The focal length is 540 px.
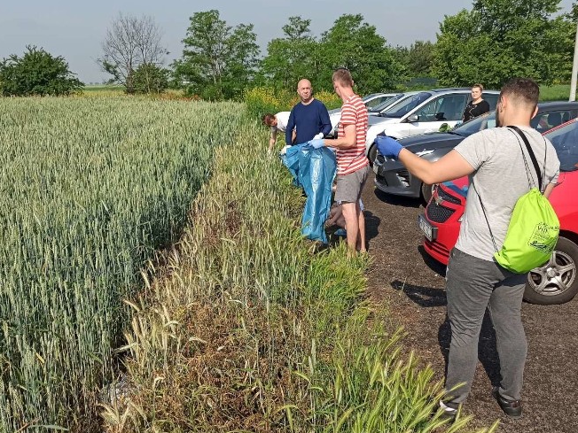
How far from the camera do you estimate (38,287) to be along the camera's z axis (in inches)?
119

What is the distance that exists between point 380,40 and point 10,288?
153ft

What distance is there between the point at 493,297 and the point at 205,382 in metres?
1.75

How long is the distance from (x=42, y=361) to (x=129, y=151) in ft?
19.3

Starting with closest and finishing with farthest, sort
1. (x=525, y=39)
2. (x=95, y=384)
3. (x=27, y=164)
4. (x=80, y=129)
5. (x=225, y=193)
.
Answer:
(x=95, y=384) → (x=225, y=193) → (x=27, y=164) → (x=80, y=129) → (x=525, y=39)

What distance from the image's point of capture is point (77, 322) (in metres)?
2.65

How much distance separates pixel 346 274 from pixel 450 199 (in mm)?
1498

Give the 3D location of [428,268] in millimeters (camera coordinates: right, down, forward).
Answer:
(1506, 566, 5807)

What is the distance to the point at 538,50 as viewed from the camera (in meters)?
43.8

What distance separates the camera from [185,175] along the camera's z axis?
272 inches

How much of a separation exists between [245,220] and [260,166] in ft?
8.05

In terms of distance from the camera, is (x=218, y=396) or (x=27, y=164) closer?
(x=218, y=396)

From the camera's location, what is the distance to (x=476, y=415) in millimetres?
3245

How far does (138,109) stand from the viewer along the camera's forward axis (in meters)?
20.2

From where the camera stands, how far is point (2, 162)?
740 cm

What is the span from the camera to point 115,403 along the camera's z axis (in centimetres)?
215

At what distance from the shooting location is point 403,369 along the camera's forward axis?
2.70 m

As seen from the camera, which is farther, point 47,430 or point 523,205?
point 523,205

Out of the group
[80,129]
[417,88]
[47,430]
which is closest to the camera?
[47,430]

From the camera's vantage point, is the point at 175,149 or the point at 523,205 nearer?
the point at 523,205

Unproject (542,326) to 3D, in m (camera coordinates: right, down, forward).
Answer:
(2.09, 0.91, 4.44)

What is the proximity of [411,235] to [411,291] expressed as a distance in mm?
2004

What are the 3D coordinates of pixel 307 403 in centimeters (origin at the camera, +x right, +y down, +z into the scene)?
(8, 84, 239)
